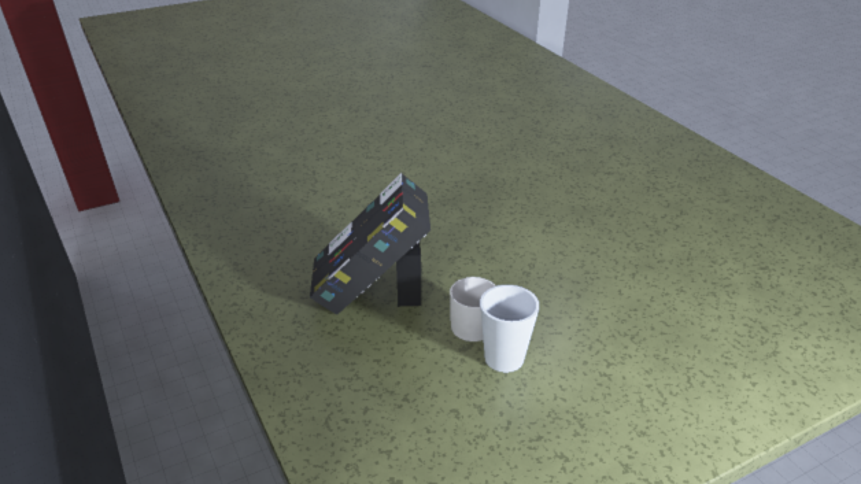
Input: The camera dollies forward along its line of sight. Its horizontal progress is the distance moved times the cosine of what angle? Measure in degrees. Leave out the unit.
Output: 35
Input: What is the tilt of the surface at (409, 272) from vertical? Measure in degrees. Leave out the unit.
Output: 0
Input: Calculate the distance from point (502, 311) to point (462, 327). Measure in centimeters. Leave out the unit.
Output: 5.4
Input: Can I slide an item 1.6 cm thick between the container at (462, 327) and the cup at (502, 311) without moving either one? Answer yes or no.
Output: No.
